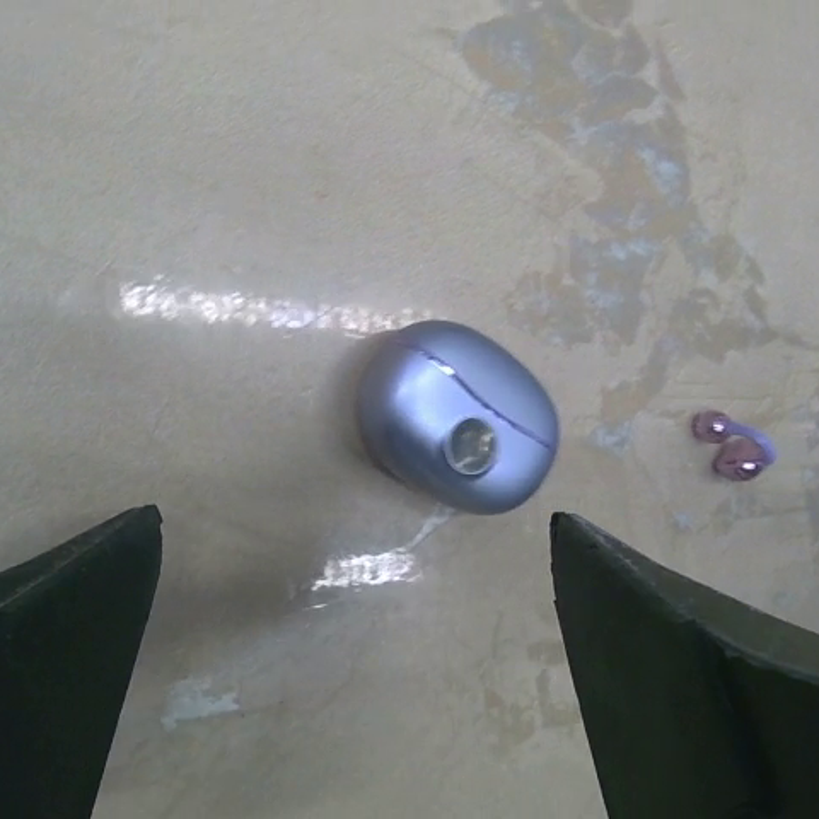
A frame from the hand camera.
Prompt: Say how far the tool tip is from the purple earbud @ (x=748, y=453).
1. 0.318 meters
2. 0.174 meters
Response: 2

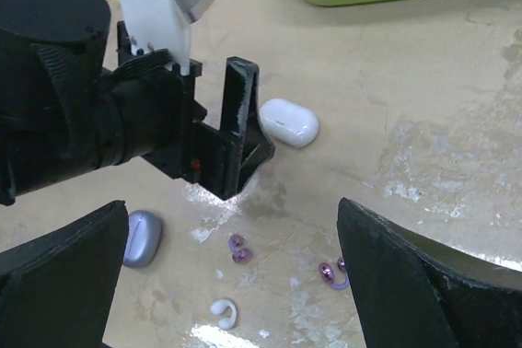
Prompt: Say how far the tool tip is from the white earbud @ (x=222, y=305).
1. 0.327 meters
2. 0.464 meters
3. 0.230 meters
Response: 3

